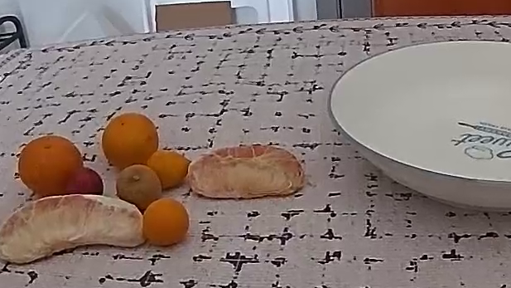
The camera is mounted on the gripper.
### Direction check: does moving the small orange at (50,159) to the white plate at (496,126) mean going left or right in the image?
Right

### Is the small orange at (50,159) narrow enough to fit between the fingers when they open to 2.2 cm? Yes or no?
No

